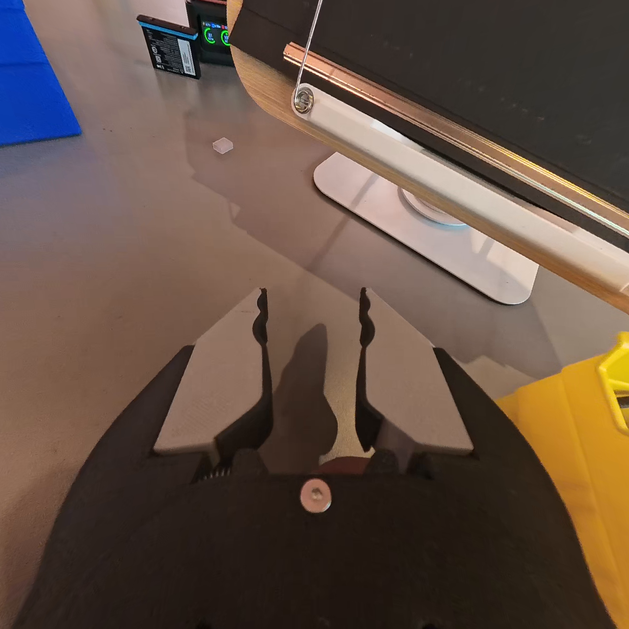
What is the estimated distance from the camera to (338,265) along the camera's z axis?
0.21 metres

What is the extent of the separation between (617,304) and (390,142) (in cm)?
14.9

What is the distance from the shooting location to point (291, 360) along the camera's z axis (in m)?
0.17

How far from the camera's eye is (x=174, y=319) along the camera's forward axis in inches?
6.73

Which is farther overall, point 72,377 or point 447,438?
point 72,377

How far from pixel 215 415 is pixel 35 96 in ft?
0.95

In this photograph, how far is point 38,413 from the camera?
0.14 meters

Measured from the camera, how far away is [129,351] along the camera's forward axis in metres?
0.16

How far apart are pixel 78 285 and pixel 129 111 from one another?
19.9 centimetres

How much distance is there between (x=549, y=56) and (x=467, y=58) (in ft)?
0.11

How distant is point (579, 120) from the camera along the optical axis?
0.394 feet

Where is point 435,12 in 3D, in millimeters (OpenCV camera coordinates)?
(56, -141, 123)

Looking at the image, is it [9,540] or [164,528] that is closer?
[164,528]

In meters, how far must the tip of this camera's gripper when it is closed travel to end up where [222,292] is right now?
0.07

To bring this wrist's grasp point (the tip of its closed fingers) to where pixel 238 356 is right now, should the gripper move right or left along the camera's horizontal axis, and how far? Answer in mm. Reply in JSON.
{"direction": "left", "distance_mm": 25}

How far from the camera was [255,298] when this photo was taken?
0.391 ft

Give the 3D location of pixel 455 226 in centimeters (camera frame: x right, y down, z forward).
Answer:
(13.6, -8.5, 25.5)

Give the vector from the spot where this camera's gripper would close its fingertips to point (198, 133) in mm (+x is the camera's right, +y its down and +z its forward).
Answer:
(-114, -163, 106)

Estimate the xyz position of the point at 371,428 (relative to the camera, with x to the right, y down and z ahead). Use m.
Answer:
(0.015, 0.031, 0.072)

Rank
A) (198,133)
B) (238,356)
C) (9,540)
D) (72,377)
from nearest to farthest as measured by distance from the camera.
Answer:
(238,356), (9,540), (72,377), (198,133)

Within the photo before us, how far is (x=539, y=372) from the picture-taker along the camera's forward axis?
19.9cm

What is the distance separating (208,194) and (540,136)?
223 mm

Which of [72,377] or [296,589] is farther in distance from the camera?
[72,377]

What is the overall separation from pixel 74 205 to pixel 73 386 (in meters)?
0.14

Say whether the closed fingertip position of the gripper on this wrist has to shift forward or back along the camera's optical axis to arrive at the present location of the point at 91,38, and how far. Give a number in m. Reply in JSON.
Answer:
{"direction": "forward", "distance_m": 0.151}

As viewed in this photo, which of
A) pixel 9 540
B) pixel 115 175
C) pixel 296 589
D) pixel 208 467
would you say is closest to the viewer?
pixel 296 589

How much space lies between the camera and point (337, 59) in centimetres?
14.3
